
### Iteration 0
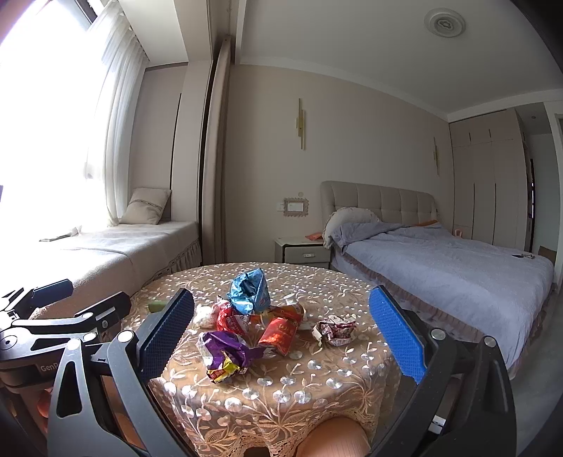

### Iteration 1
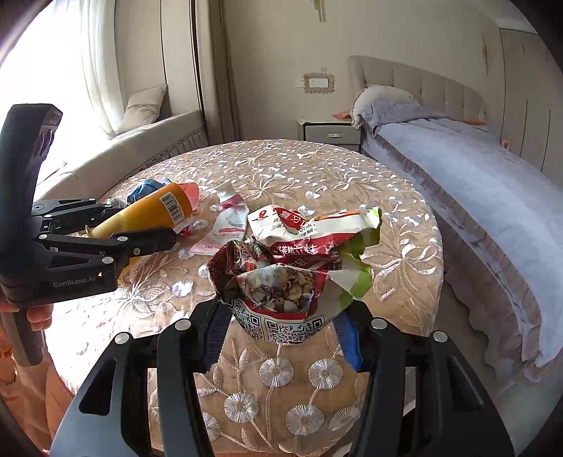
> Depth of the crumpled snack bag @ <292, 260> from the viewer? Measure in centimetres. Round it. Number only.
8
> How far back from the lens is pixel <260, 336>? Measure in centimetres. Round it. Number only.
8
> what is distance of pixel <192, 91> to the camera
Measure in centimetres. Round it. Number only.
122
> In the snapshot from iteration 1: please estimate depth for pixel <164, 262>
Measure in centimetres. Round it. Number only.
24
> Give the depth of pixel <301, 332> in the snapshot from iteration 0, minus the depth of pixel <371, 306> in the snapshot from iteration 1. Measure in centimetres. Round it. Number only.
25
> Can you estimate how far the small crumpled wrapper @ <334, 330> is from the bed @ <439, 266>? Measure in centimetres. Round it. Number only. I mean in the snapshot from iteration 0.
98
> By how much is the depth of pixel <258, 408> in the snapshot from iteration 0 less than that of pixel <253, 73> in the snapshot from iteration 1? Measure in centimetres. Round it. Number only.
128
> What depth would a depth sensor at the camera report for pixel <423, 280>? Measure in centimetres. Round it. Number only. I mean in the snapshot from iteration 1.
18
